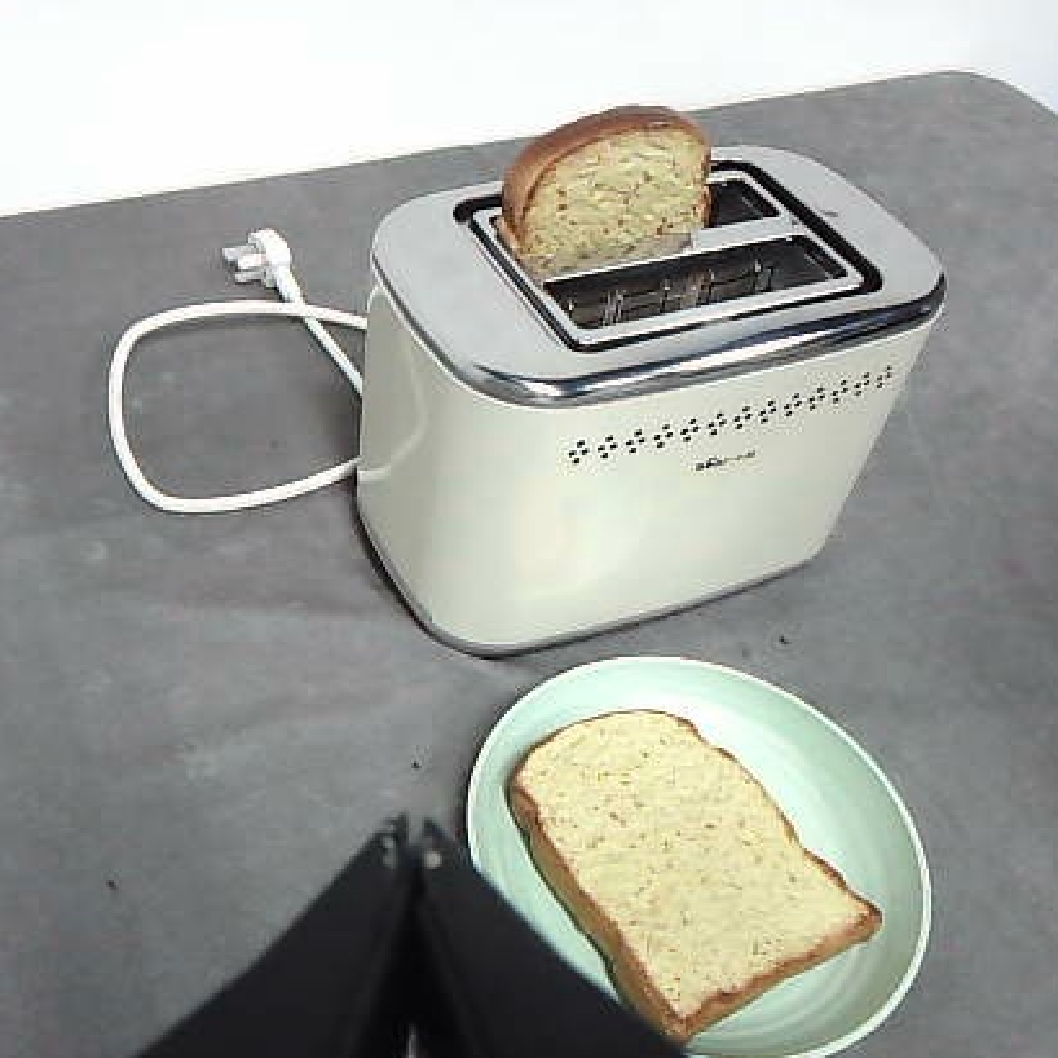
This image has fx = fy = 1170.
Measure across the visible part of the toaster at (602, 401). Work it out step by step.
Real size ≈ 25.7 cm
Opposite edges: (360, 439), (915, 354)
Size in the image = √((915 − 360)² + (439 − 354)²) = 561 px
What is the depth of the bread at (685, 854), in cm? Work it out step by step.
Real size ≈ 13.6 cm
Opposite edges: (595, 719), (772, 986)
Size in the image = √((772 − 595)² + (986 − 719)²) = 320 px
Distance = focal length × real size ÷ size in the image = 1170 × 13.6 ÷ 320 = 49.7 cm
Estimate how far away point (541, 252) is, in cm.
52.1
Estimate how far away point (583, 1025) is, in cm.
8.6
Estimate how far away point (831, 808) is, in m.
0.522
